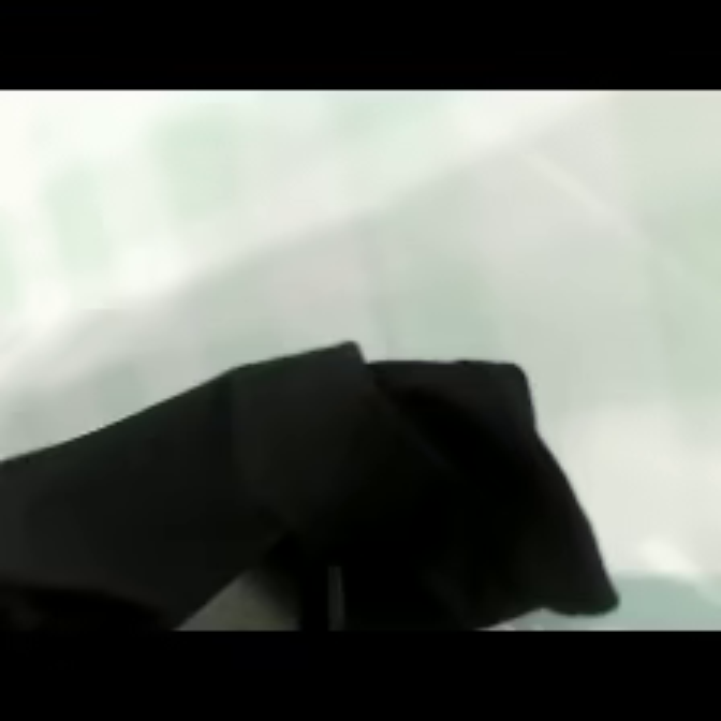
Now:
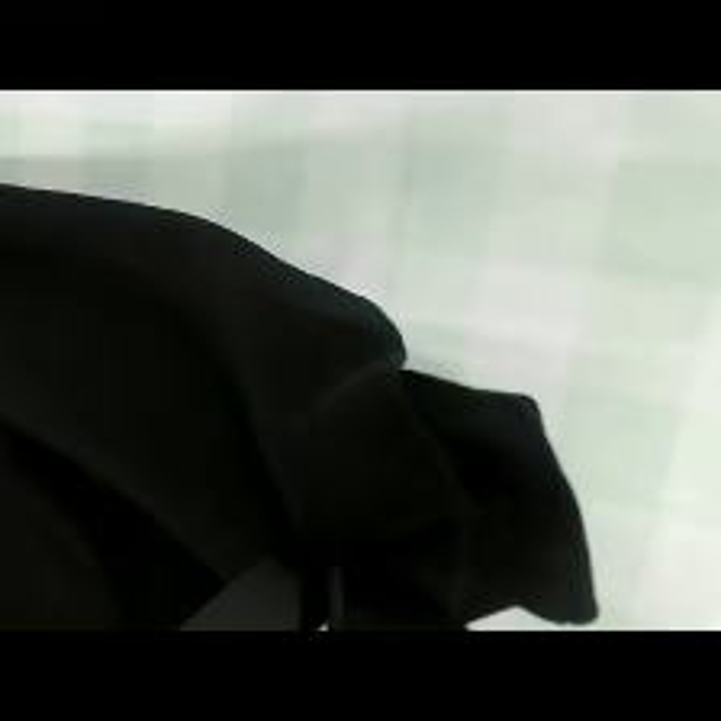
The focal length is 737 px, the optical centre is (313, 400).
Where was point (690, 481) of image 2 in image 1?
out of view
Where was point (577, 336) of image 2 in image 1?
out of view
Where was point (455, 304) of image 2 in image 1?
out of view
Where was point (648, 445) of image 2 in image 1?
out of view
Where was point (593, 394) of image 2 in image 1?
out of view
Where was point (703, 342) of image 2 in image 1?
out of view
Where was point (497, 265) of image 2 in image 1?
out of view
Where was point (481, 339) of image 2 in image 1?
out of view
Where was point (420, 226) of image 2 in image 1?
out of view
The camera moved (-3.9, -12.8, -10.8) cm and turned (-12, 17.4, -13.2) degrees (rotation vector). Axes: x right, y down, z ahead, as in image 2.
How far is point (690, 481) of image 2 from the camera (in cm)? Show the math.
Match in image 1: out of view, so can't triangulate
Estimated depth ≈ 25.6 cm
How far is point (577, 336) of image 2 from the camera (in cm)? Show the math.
Match in image 1: out of view, so can't triangulate
Estimated depth ≈ 26.5 cm
